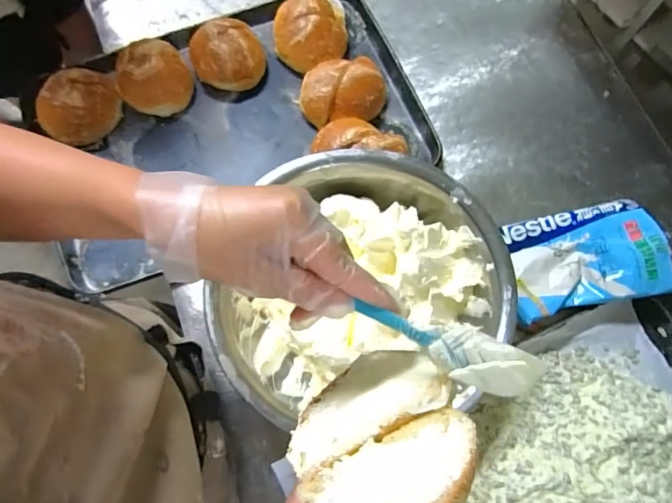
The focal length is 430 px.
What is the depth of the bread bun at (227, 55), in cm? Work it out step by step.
Opposite edges: (189, 55), (266, 55)
Physical span ~ 12.9 cm
Apparent span = 266 - 189 = 77 px
Depth = focal length * physical span / apparent span = 430 * 12.9 / 77 = 72.0 cm
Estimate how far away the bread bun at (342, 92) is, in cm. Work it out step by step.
Opposite edges: (299, 92), (386, 92)
Physical span ~ 14.1 cm
Apparent span = 386 - 299 = 87 px
Depth = focal length * physical span / apparent span = 430 * 14.1 / 87 = 69.7 cm
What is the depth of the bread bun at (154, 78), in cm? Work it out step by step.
Opposite edges: (114, 78), (194, 78)
Physical span ~ 13.3 cm
Apparent span = 194 - 114 = 80 px
Depth = focal length * physical span / apparent span = 430 * 13.3 / 80 = 71.5 cm
